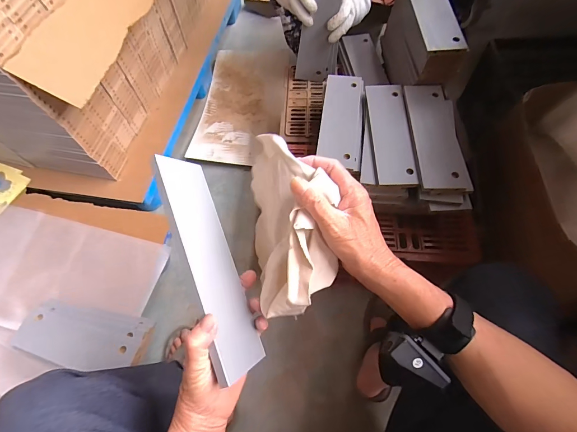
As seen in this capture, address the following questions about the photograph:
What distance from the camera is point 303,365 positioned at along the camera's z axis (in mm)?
772

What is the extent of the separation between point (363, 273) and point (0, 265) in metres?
0.93

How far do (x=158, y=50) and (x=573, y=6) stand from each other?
1.27 meters

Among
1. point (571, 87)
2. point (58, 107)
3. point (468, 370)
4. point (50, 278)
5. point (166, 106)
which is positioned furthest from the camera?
point (166, 106)

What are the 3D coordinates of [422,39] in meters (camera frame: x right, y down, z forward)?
(0.271, -0.358, 0.631)

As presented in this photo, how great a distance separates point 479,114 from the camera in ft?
3.19

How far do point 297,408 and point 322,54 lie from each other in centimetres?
87.4

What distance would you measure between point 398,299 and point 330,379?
548mm

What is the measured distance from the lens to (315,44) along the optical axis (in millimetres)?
767

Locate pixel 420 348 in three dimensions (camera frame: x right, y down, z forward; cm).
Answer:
(13.6, 13.7, 32.1)

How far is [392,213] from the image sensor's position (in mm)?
682

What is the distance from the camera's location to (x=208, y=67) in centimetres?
108.7

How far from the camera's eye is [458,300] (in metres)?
0.32

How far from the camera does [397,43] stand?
0.76 m

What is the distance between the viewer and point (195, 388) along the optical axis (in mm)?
325

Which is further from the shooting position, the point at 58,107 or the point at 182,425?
the point at 58,107

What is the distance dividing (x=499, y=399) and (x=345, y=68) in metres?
0.81

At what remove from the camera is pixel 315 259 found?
1.140 ft

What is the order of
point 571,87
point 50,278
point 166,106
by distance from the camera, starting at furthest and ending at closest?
point 166,106 → point 50,278 → point 571,87

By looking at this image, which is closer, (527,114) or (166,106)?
(527,114)

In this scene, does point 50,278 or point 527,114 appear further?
point 50,278

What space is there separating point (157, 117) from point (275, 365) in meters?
0.83

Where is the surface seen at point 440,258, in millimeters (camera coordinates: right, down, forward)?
(316, 88, 650)
